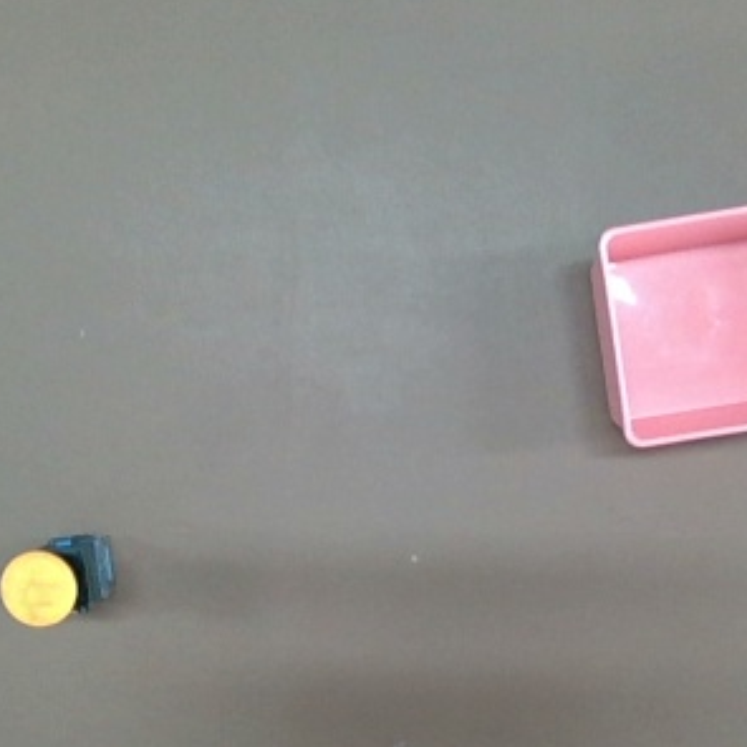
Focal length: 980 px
If the robot turned its wrist camera as little as possible so that the pink bin located at (x=743, y=319) ended up dead centre, would it turn right or left?
Right.
To drag the pink bin located at (x=743, y=319) toward the middle of the image, which side of it do you hold, left or right?
Left.
